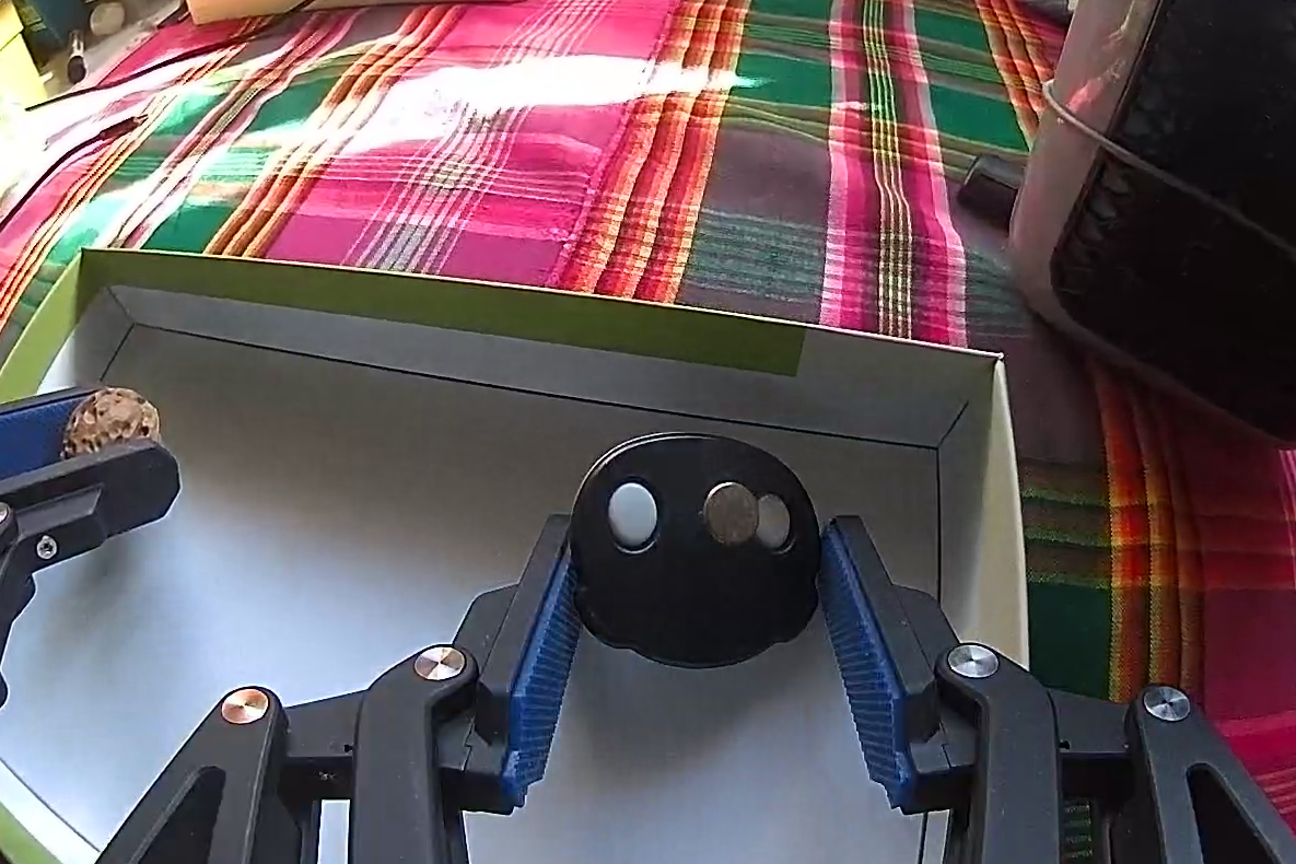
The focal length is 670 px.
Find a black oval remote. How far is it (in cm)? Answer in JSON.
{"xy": [692, 537], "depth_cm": 10.8}
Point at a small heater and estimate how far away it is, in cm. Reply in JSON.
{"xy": [1239, 221], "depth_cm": 10.3}
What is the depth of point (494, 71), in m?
0.23
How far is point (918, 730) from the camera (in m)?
0.07
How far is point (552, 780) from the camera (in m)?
0.10
